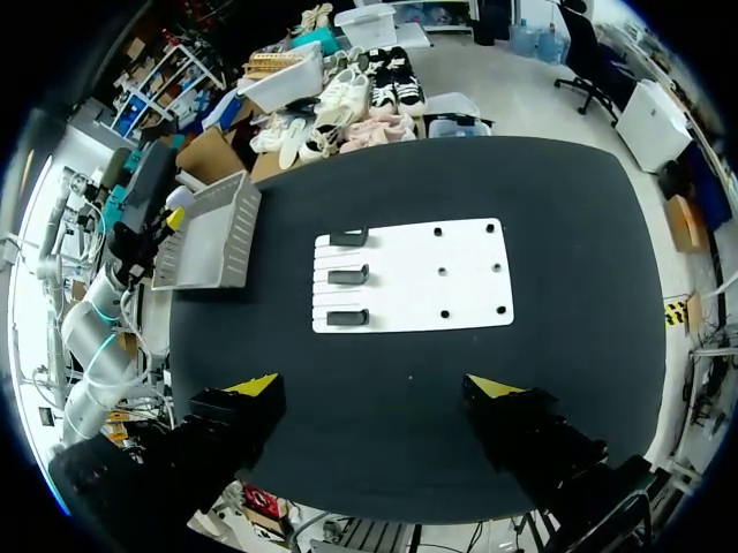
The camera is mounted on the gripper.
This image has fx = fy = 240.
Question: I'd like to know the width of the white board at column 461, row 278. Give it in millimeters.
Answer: 159 millimeters

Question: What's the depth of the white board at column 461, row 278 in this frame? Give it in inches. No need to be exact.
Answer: 13 inches

